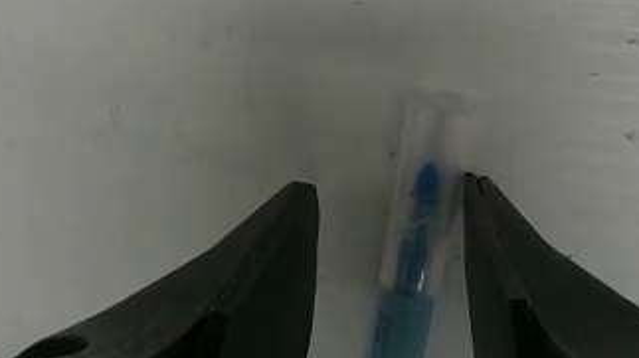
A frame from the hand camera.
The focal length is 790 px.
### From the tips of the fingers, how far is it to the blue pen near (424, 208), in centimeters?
0.9cm from the fingertips.

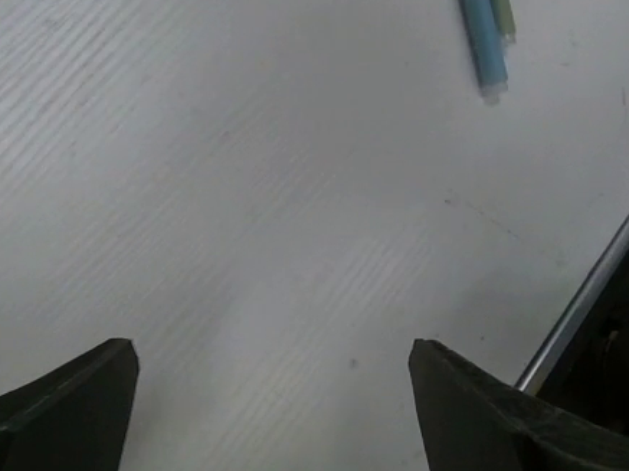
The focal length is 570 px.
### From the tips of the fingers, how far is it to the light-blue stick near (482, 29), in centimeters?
20.2cm from the fingertips.

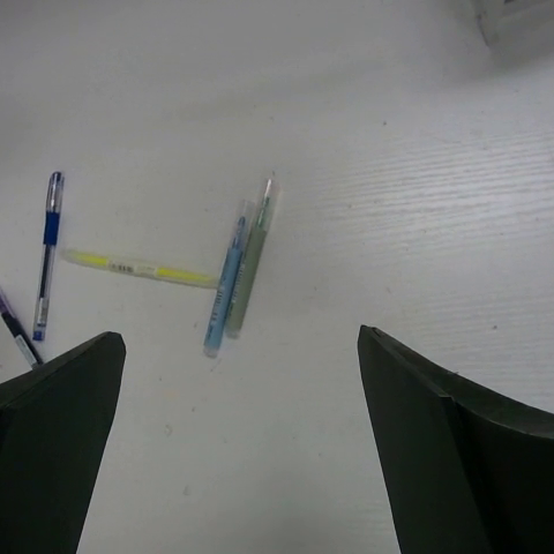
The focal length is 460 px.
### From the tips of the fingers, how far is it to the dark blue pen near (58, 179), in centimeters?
32.6cm from the fingertips.

